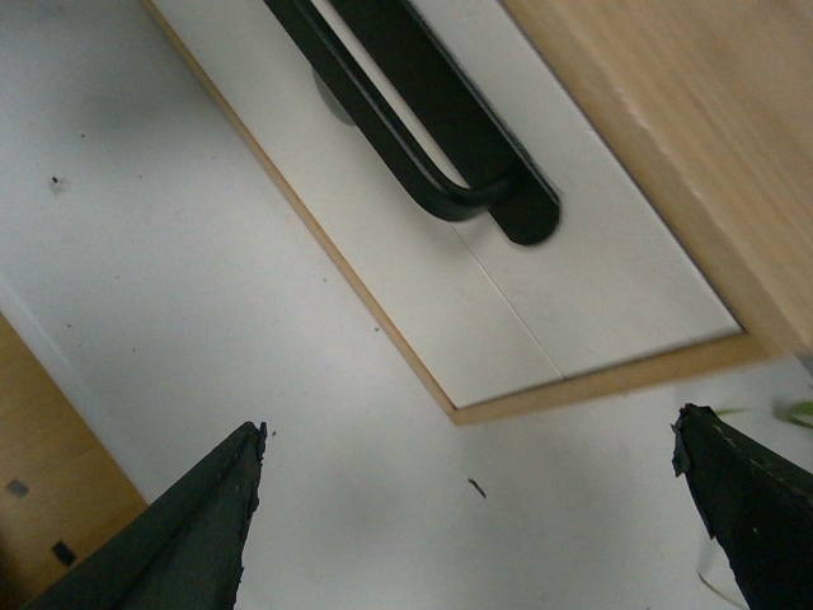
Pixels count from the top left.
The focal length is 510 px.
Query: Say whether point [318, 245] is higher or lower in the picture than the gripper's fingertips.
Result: In the picture, point [318, 245] appears higher than the gripper's fingertips.
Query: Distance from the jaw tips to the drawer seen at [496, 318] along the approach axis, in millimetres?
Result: 121 millimeters or so.
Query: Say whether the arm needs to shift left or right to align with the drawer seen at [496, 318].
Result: The answer is right.
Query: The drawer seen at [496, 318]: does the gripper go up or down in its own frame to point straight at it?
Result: Move down.
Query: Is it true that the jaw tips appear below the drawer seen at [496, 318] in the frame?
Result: Yes.
